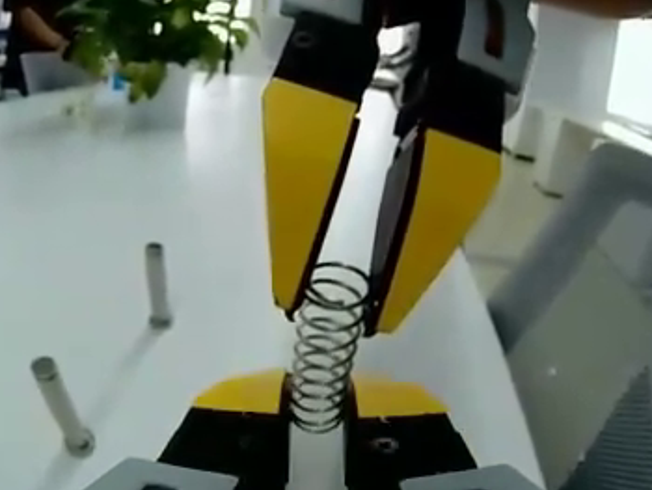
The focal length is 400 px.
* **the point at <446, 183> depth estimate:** 8.3 cm
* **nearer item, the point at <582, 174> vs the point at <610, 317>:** the point at <610, 317>
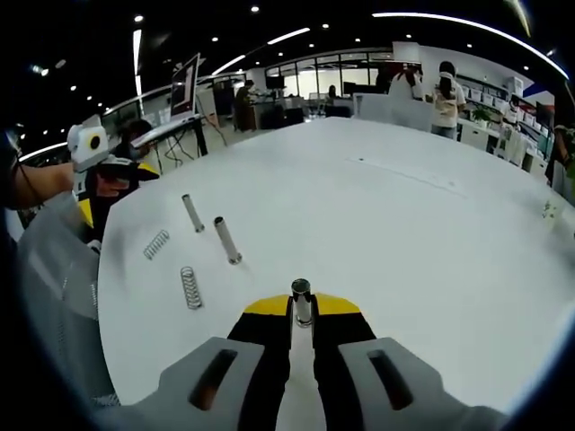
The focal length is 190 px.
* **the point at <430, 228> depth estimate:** 21.0 cm
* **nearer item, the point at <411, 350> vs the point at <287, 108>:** the point at <411, 350>
